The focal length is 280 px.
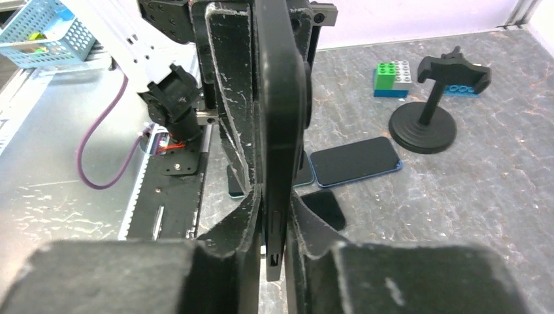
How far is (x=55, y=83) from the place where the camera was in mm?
734

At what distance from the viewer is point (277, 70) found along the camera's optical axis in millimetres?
61

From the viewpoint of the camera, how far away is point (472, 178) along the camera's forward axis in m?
0.448

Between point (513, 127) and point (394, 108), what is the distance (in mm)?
199

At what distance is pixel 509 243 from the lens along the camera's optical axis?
387mm

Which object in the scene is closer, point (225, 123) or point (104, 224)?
point (225, 123)

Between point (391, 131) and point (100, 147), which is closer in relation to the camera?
point (391, 131)

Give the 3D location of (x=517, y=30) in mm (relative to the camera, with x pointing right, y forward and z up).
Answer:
(545, 632, 287)

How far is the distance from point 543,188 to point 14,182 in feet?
3.057

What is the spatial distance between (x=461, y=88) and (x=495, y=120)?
82mm

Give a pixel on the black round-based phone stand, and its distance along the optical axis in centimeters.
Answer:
[423, 128], 49.3 centimeters

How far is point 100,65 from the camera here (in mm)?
750

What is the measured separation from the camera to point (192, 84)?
18.58 inches

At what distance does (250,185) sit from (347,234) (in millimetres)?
301

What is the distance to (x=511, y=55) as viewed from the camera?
23.18 inches

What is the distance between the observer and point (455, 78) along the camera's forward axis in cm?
34.4

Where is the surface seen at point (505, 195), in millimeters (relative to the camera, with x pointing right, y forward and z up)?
(351, 426, -57)

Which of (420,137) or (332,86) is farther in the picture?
(332,86)
